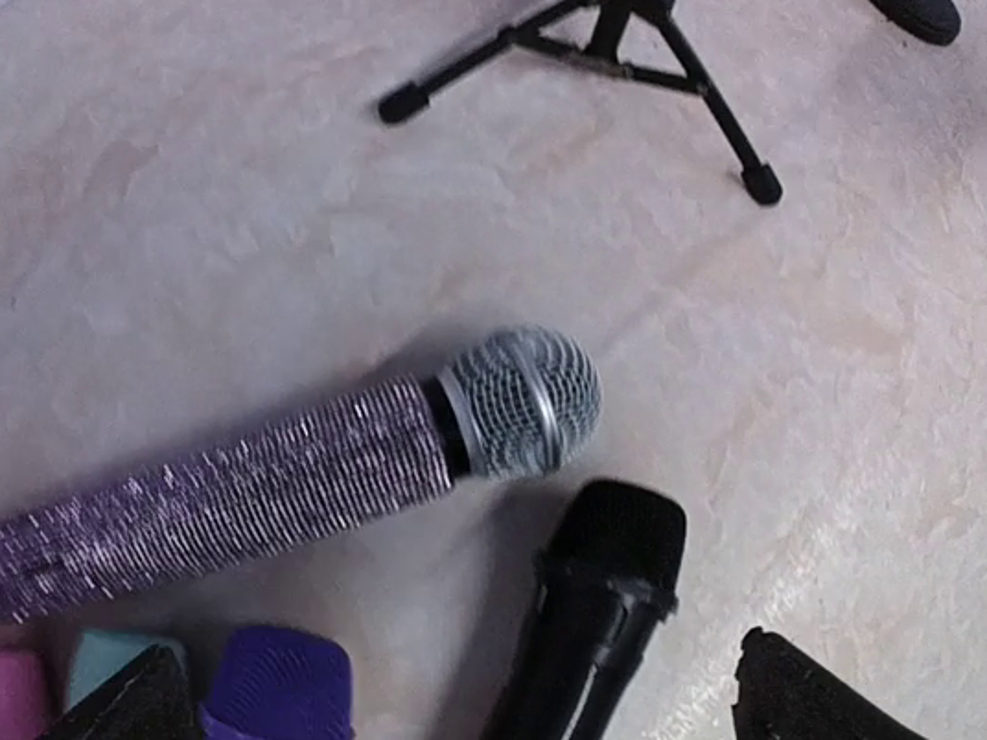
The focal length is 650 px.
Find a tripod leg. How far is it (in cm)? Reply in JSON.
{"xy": [406, 102], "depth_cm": 27.6}
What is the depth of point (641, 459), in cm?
24.3
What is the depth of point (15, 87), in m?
0.279
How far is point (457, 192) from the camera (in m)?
0.275
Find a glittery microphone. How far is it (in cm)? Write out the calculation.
Location: (512, 407)
Opposite edges: (259, 429), (294, 545)
Size in the image = √((294 - 259)² + (545 - 429)²) = 121 px
Physical size ≈ 3.8 cm
Depth = focal length × physical size / size in the image = 650 × 3.8 / 121 = 20.4 cm
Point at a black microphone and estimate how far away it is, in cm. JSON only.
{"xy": [606, 571], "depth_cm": 18.2}
